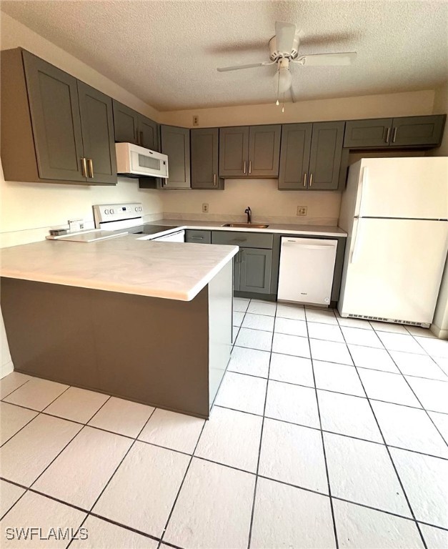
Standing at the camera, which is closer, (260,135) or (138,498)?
(138,498)

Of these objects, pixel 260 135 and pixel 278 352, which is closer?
pixel 278 352

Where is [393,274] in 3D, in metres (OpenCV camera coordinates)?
(1.58, 0.00, 2.46)

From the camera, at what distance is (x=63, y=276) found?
1165mm

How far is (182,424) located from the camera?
1.44 metres

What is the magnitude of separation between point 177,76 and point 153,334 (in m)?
2.42

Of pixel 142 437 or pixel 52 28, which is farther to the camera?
pixel 52 28

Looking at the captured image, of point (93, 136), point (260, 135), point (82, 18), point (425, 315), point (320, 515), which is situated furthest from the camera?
point (260, 135)

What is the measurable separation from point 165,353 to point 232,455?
592mm

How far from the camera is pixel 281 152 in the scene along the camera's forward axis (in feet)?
9.84

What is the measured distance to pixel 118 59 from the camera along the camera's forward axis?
2180 mm

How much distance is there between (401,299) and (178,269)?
2289mm

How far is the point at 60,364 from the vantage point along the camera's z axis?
1.69 m

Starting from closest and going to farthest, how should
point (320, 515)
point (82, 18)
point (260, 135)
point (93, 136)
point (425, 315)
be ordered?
point (320, 515) < point (82, 18) < point (93, 136) < point (425, 315) < point (260, 135)

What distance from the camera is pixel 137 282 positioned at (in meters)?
1.07

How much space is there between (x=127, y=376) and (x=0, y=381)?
0.93 metres

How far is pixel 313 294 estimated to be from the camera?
2.95 m

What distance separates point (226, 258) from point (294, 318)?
1502 mm

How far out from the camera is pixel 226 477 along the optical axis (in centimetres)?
117

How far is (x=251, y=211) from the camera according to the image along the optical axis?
3516mm

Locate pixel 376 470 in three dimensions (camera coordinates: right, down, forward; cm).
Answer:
(70, 90, 121)

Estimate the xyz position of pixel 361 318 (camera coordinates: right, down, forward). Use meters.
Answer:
(1.40, 0.45, 2.68)

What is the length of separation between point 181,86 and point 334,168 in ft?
5.99
